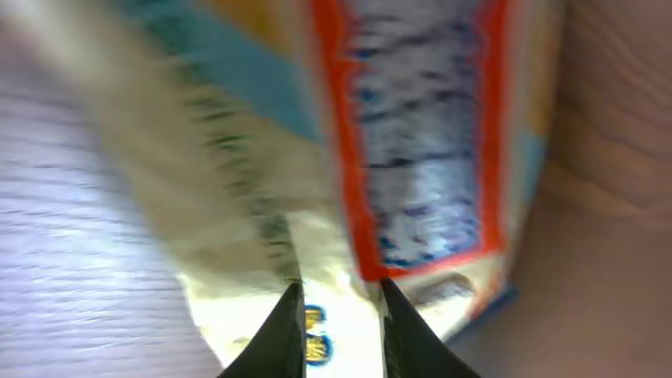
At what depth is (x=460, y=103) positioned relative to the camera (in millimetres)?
116

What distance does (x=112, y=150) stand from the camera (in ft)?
0.297

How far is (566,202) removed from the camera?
0.211 metres

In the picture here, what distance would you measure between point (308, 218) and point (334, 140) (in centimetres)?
2.7

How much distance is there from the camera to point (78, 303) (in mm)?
102

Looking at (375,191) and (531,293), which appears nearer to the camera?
(375,191)

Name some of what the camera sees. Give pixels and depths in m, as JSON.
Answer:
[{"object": "cream snack packet", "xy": [421, 158], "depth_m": 0.116}]

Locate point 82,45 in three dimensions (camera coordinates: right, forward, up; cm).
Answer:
(-5.8, 7.7, 3.3)

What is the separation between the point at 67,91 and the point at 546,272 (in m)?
0.273

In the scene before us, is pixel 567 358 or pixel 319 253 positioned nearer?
pixel 319 253

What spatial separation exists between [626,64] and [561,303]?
7.05 inches

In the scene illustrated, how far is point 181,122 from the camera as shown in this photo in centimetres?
9.1

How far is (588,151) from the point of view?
200 millimetres

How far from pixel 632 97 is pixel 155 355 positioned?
0.278 m

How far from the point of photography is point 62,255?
0.313ft

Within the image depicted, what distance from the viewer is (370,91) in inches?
4.01

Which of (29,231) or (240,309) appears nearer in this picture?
(29,231)

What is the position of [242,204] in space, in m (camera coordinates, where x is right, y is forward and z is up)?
(-0.028, 0.105, -0.005)
